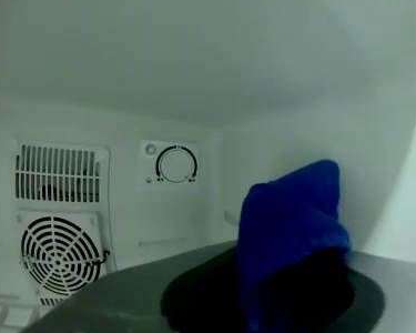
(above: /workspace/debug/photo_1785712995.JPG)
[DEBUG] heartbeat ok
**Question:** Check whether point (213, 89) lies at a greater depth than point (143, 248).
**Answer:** Nope

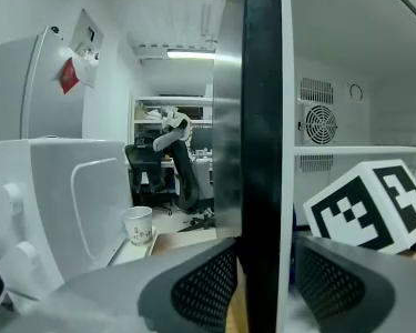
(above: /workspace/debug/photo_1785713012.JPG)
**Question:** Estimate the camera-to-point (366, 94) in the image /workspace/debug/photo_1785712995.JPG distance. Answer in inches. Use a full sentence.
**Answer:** In camera coordinates, point (366, 94) in the image /workspace/debug/photo_1785712995.JPG has a depth of 2.3 inches.

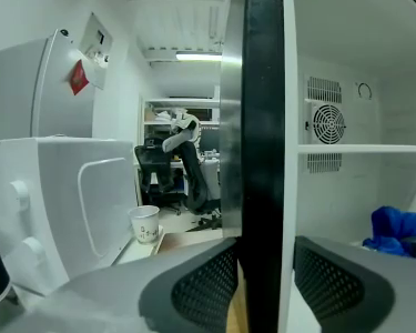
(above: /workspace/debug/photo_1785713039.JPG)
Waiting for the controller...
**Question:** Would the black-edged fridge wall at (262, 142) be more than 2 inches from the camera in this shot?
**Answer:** Yep

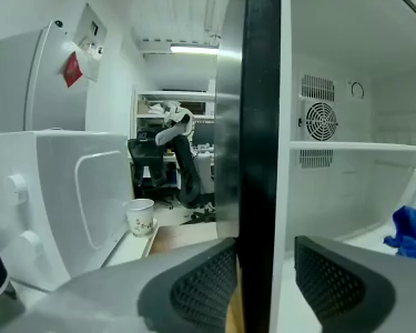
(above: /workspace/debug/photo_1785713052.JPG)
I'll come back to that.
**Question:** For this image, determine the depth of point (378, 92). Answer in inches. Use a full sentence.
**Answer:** Point (378, 92) is at a depth of 9.4 inches.

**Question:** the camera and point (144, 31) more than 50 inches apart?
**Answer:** Yep

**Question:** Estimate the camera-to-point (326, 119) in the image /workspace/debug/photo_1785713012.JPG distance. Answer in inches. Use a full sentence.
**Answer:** Point (326, 119) in the image /workspace/debug/photo_1785713012.JPG is at a depth of 10.5 inches.

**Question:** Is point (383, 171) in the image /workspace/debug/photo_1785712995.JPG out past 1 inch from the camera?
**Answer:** Yep

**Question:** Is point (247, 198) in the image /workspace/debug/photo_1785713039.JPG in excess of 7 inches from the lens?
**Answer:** Nope

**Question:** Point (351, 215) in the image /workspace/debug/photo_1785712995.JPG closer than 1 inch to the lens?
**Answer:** Nope

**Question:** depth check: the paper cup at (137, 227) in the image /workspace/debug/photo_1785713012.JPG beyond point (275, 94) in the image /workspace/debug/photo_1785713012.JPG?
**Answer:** Yep

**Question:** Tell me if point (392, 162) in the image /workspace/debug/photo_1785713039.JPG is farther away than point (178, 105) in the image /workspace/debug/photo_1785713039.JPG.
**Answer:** Nope

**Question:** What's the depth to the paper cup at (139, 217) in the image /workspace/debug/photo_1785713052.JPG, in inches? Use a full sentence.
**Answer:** The depth of the paper cup at (139, 217) in the image /workspace/debug/photo_1785713052.JPG is 16.1 inches.

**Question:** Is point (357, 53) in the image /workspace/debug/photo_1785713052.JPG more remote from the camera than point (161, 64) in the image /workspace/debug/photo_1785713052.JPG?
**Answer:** Nope

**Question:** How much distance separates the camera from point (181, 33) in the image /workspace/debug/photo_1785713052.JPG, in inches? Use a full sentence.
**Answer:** Along the camera's viewing axis, point (181, 33) in the image /workspace/debug/photo_1785713052.JPG is 103.9 inches out.

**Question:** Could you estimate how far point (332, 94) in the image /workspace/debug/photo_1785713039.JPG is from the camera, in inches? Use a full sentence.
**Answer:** The z-distance from the camera to point (332, 94) in the image /workspace/debug/photo_1785713039.JPG is 10.1 inches.

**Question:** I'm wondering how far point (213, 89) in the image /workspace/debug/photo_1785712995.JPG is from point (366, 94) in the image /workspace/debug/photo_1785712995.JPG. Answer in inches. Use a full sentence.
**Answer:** The 3D distance between point (366, 94) in the image /workspace/debug/photo_1785712995.JPG and point (213, 89) in the image /workspace/debug/photo_1785712995.JPG comes to 3.7 inches.

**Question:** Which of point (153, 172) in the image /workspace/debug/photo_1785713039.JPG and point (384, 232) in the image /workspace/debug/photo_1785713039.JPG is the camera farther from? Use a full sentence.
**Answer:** Of point (153, 172) in the image /workspace/debug/photo_1785713039.JPG and point (384, 232) in the image /workspace/debug/photo_1785713039.JPG, the one sitting further away is point (153, 172) in the image /workspace/debug/photo_1785713039.JPG.

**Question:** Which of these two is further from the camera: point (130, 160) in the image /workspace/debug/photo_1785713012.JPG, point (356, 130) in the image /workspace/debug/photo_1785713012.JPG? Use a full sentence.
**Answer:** From the camera's viewpoint, the farther of point (130, 160) in the image /workspace/debug/photo_1785713012.JPG and point (356, 130) in the image /workspace/debug/photo_1785713012.JPG is point (130, 160) in the image /workspace/debug/photo_1785713012.JPG.

